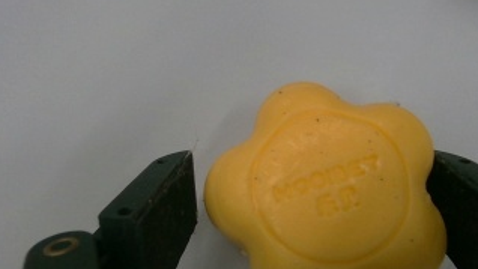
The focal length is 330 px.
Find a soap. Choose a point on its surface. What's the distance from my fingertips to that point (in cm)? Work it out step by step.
Where the fingertips would meet: pixel (303, 173), depth ~ 11.4 cm
Soap: pixel (317, 200), depth ~ 7.9 cm
Forward = object depth - fingertip depth = 7.9 - 11.4 = -3.5 cm
Right of the fingertips ~ 0.1 cm
Down from the fingertips ~ 0.4 cm
Straight-line distance = sqrt(forward**2 + right**2 + down**2) = sqrt((-3.5)**2 + 0.1**2 + 0.4**2) = 3.5 cm
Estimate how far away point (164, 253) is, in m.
0.07
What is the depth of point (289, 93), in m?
0.09
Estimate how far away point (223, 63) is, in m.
0.13
